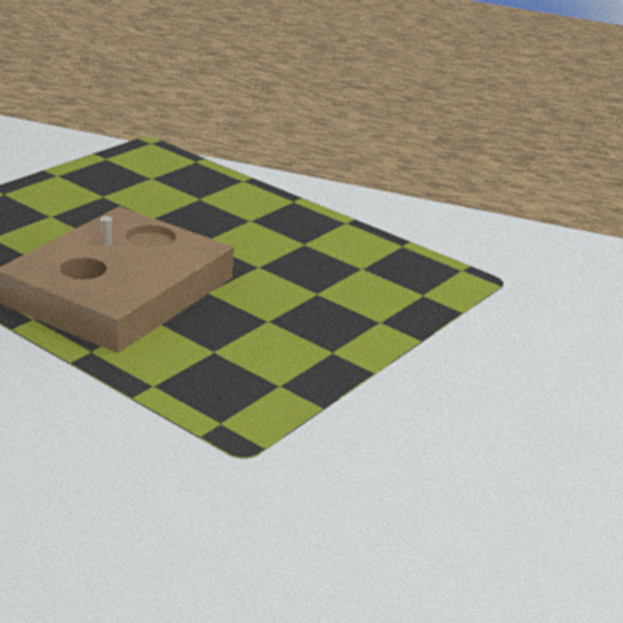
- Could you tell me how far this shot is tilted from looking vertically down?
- about 60°
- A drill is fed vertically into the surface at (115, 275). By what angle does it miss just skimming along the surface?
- about 89°
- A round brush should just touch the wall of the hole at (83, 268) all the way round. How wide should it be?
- about 1.0 in
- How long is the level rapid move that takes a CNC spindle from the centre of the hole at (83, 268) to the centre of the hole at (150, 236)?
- about 2.1 in
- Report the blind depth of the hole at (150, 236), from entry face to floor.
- about 0.2 in
